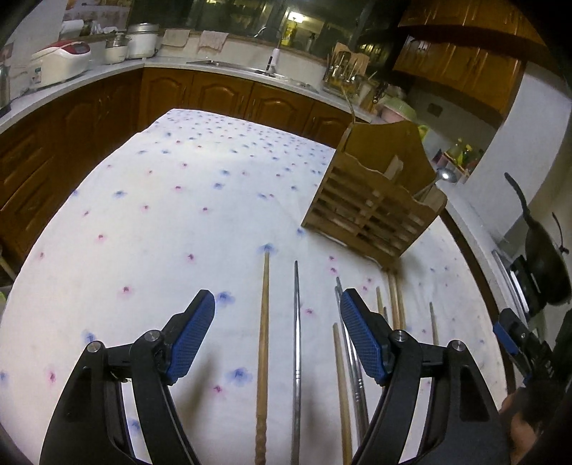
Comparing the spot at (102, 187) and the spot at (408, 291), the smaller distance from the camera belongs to the spot at (102, 187).
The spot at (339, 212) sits 260 millimeters from the camera.
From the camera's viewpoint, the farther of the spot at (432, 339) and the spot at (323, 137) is the spot at (323, 137).
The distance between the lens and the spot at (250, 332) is 176 millimeters.
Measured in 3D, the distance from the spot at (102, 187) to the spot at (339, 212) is 308 millimeters.
